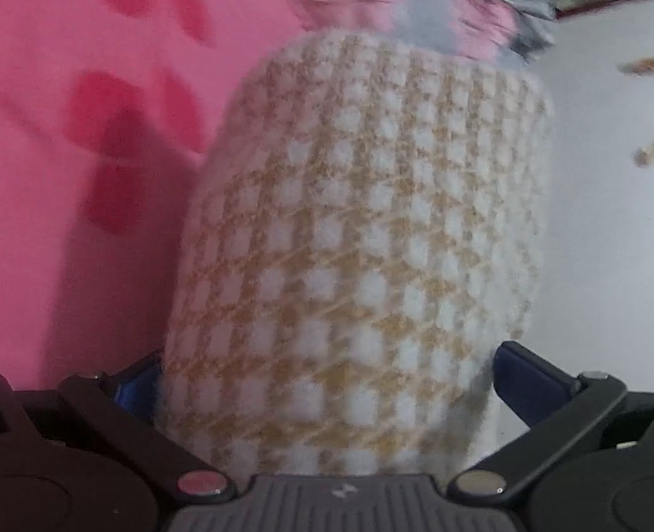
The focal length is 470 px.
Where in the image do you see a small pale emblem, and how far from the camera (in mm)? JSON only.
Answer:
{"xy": [340, 491], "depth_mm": 62}

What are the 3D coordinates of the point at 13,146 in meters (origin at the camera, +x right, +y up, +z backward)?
(-0.099, 0.036, -0.121)

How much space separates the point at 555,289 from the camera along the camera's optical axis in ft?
5.180

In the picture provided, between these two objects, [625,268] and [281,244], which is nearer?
[281,244]

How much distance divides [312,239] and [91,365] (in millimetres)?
89

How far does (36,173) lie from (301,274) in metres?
0.096

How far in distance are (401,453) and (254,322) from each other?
4.6cm

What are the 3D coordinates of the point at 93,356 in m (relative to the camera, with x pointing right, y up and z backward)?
(-0.077, -0.031, -0.140)

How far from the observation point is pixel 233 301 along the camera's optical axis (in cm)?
11.0

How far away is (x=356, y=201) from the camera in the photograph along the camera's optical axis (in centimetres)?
11.2

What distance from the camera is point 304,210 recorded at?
0.112m

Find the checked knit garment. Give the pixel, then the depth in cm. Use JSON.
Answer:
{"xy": [364, 208], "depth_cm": 11.2}

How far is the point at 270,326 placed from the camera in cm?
10.6

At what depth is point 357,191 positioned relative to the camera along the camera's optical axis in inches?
4.43

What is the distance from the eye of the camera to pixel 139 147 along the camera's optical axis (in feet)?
0.622

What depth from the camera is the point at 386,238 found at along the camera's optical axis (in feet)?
0.364

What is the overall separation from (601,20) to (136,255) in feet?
8.093

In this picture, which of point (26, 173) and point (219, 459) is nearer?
point (219, 459)

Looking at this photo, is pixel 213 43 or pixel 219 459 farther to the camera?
pixel 213 43
